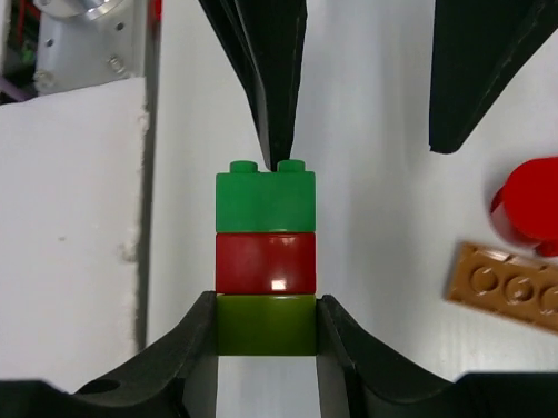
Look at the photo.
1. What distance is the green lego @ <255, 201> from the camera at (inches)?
That's 5 inches.
